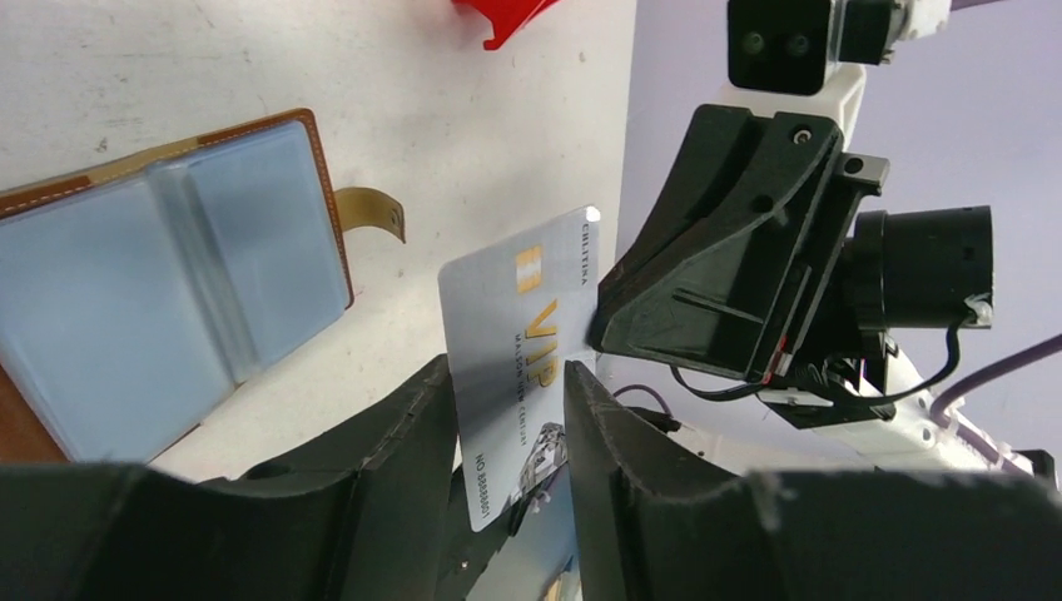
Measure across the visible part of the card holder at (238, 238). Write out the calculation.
Real size ≈ 10.1 cm
Edges: (134, 157), (203, 417)
Apparent size = √((203 - 134)² + (417 - 157)²) = 269 px
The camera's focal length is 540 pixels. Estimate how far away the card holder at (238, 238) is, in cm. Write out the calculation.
Depth = focal length × real size / apparent size = 540 × 10.1 / 269 = 20.3 cm
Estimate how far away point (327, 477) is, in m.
0.068
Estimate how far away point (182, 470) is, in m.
0.224
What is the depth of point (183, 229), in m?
0.195
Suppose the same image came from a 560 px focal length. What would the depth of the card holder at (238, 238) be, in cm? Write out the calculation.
Depth = focal length × real size / apparent size = 560 × 10.1 / 269 = 21.0 cm
